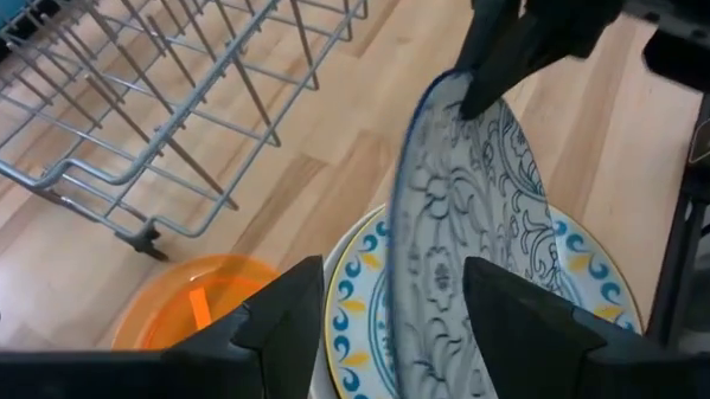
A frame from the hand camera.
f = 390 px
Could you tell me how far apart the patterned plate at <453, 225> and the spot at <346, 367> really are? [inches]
5.4 inches.
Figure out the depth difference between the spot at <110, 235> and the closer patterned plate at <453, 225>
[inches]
7.2 inches.
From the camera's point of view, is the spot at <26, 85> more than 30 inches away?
No.
